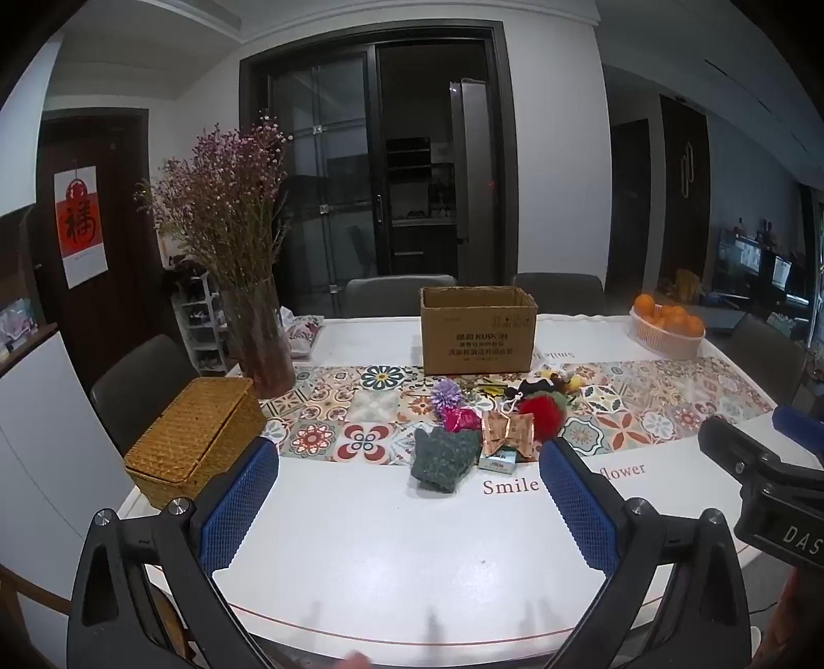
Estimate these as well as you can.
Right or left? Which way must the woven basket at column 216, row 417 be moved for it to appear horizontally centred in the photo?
right
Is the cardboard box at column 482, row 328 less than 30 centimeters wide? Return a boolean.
true
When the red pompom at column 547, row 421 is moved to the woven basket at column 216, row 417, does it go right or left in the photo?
left
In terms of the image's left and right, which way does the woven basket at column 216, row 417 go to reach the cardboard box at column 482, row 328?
right
